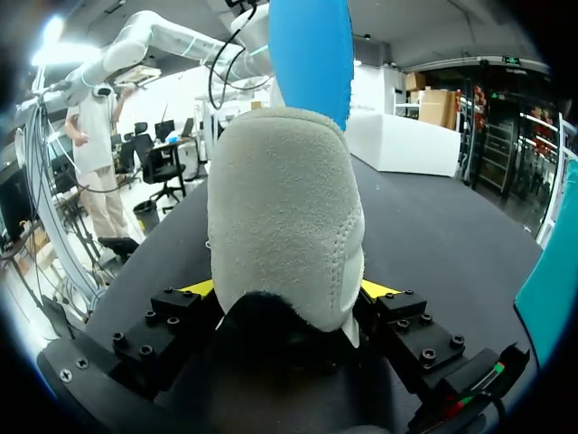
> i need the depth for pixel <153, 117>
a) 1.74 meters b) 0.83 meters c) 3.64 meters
c
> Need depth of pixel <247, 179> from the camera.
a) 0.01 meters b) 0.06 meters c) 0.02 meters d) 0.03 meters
b
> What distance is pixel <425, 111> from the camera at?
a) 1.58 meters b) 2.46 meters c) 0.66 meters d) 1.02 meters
b
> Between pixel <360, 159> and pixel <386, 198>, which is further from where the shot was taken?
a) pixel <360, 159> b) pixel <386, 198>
a
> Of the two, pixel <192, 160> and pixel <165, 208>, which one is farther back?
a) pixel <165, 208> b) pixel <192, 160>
b
